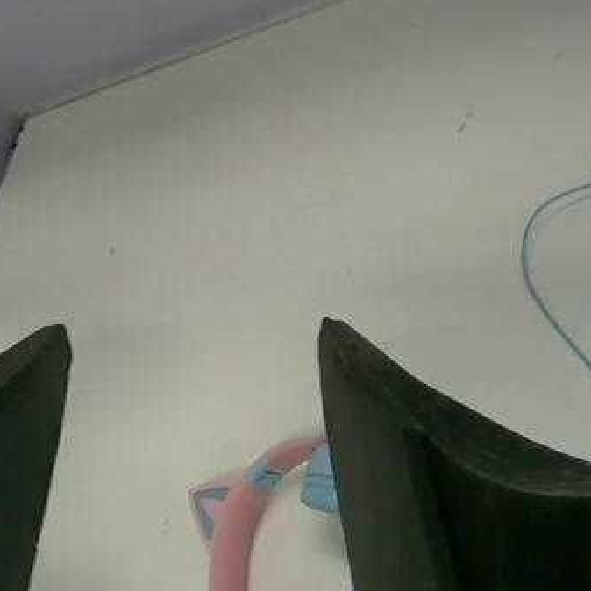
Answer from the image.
Picture this frame reflected across its horizontal center line. On which side of the light blue ear cup at pixel x=316, y=495, left or right, does the cat ear at pixel x=207, y=497 land?
Left.

If the light blue ear cup at pixel x=316, y=495 were pushed straight toward the cat ear at pixel x=207, y=497, which way would it move from the camera's view, left or right?
Left.

